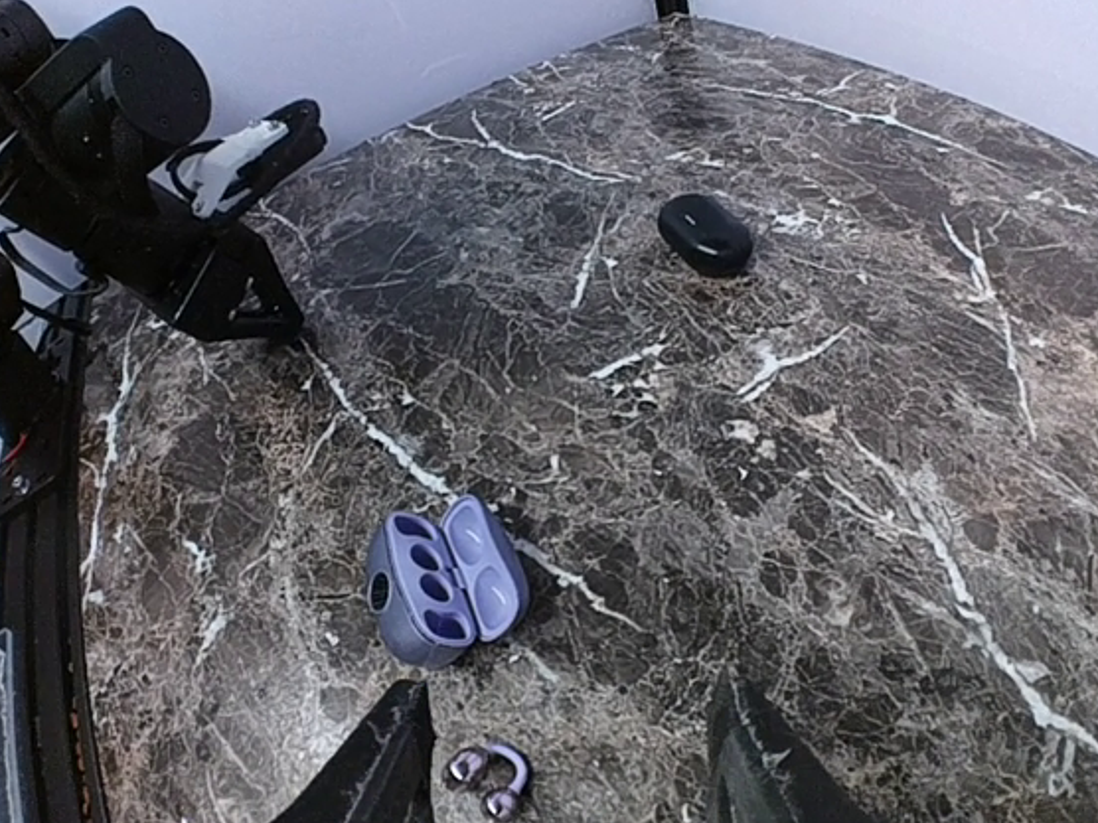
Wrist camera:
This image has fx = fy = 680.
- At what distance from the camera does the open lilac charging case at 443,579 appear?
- 23.9 cm
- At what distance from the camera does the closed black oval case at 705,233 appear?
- 35.2 cm
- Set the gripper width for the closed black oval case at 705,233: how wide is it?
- 3.8 cm
